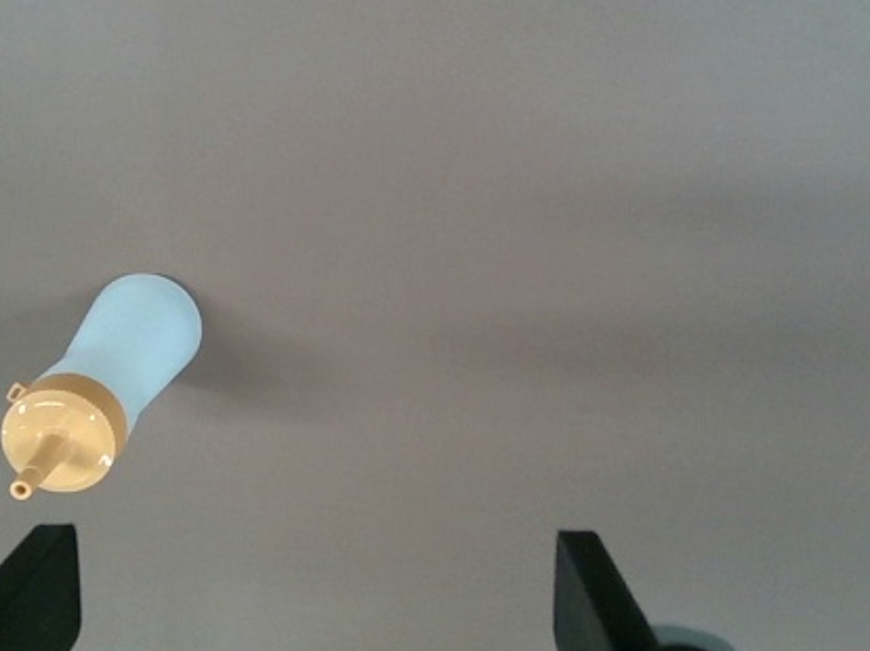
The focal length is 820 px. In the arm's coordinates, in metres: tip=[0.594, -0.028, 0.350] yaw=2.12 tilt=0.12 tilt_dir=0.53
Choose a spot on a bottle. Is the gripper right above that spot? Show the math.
Bottle: pixel (66, 425)
Where the gripper would land: (354, 214)
Gap right in the image ≈ -0.129 m
Gap up in the image ≈ -0.065 m
Image right, in the arm's axes = (cos(yaw), sin(yaw)) = (cos(2.12), sin(2.12)) = (-0.522, 0.853)
Image up, in the arm's axes = (-sin(yaw), cos(yaw)) = (-0.853, -0.522)
Move = gap right * image right + gap up * image up = -0.129 * (-0.522, 0.853) + (-0.065) * (-0.853, -0.522) = (0.123, -0.076) m
Goal = tip + move = (0.594, -0.028) + (0.123, -0.076) = (0.717, -0.104) m
Length of the move = sqrt(0.123^2 + (-0.076)^2) = 0.145 m
Lined up (within 0.02 m)? 0.145 >= 0.02, so no
